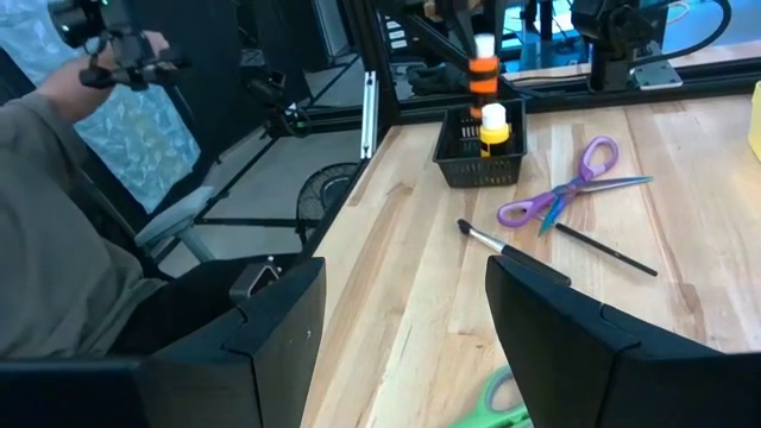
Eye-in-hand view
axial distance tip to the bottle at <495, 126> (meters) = 0.360
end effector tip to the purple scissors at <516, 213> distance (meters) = 0.366
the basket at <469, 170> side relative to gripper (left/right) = right
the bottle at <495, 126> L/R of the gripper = right
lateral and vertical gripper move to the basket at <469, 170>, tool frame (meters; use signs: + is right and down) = (0.100, 0.067)
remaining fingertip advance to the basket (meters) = 0.375
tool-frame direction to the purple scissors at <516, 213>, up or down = down
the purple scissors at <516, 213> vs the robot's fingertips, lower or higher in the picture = higher
